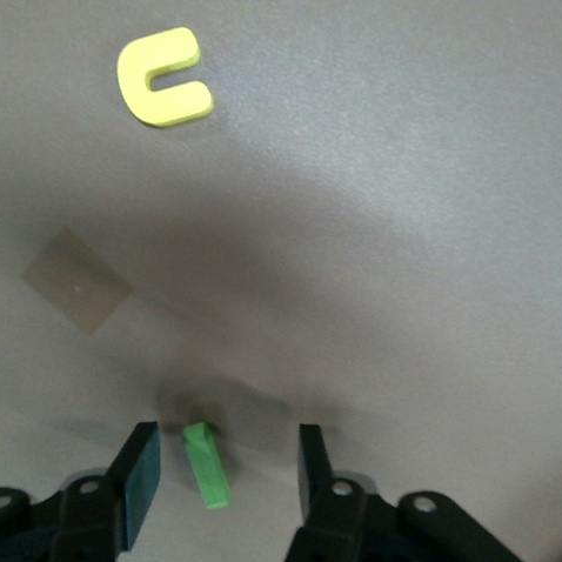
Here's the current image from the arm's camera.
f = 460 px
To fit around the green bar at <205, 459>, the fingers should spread 1 centimetre.
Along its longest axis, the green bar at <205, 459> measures 3 centimetres.
